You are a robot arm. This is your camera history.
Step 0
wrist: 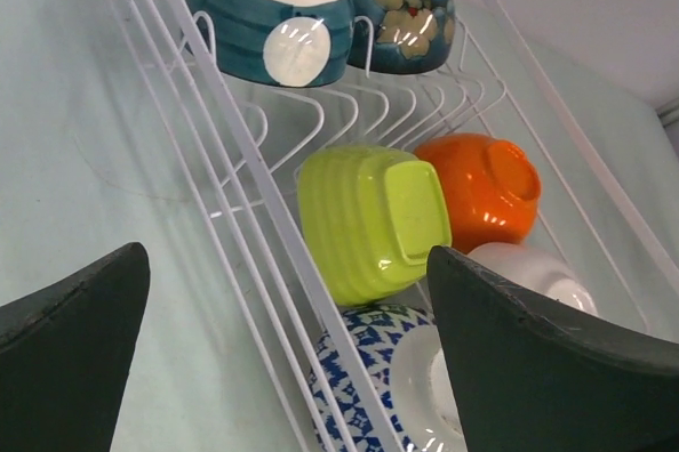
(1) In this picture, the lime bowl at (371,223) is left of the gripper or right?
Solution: right
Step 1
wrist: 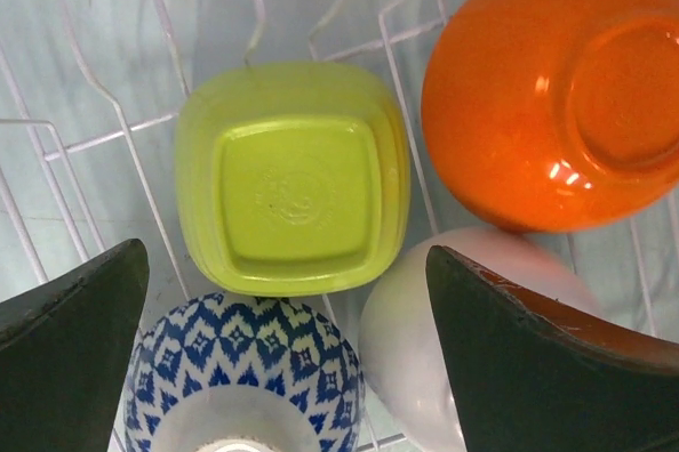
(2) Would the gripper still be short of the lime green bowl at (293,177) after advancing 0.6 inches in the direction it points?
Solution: yes
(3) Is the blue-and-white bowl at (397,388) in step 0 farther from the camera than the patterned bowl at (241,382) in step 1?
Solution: yes
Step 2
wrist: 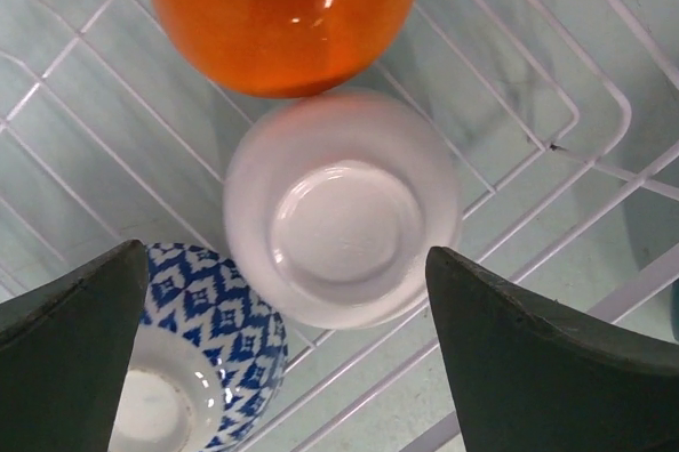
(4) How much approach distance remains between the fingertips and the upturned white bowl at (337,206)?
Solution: about 1.3 inches
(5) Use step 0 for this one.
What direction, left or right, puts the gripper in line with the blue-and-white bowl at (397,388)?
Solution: right
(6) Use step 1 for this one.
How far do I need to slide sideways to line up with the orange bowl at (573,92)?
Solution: 3.8 inches to the right
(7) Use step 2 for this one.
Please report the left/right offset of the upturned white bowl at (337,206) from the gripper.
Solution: 0.8 inches to the right
